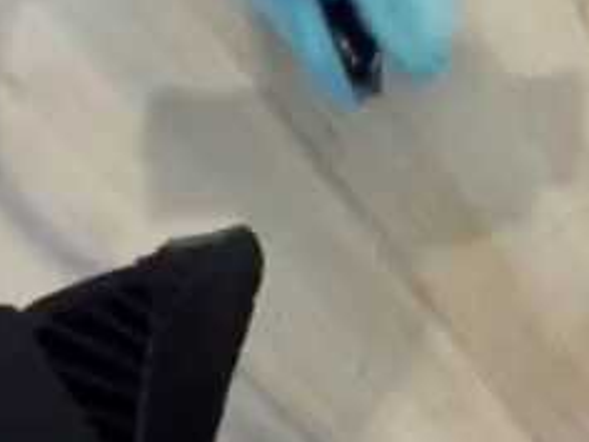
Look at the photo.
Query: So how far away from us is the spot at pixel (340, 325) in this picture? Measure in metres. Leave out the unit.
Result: 0.444
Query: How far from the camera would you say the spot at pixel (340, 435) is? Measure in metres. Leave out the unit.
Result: 0.467
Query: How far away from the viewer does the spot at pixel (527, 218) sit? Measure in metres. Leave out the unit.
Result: 0.433
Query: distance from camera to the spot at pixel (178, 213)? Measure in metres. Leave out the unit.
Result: 0.415
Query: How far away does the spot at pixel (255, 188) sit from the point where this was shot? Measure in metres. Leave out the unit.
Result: 0.414
